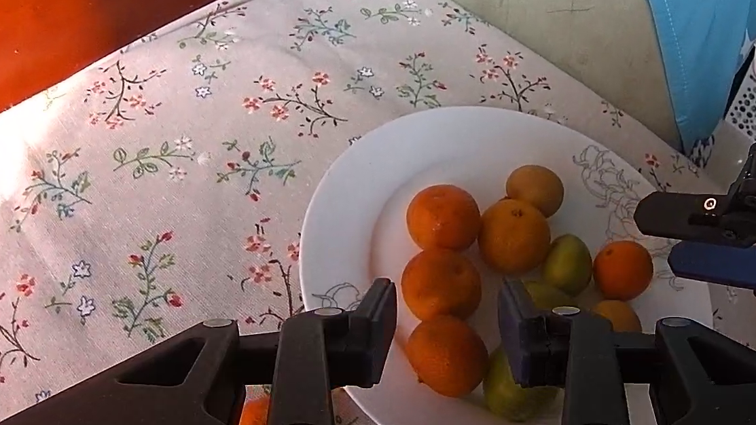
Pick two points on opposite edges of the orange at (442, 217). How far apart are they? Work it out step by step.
Physical size ≈ 3.2 cm
Edge pixels: (406, 216), (479, 218)
Size in the image = √((479 - 406)² + (218 - 216)²) = 73 px
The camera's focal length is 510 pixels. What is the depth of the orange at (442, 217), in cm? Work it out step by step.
Distance from the camera = focal length × physical size / size in the image = 510 × 3.2 / 73 = 22.4 cm
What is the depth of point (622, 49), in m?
0.326
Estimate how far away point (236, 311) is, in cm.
19.1
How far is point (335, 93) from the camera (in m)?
0.292
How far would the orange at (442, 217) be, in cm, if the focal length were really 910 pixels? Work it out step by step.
Distance from the camera = focal length × physical size / size in the image = 910 × 3.2 / 73 = 39.9 cm
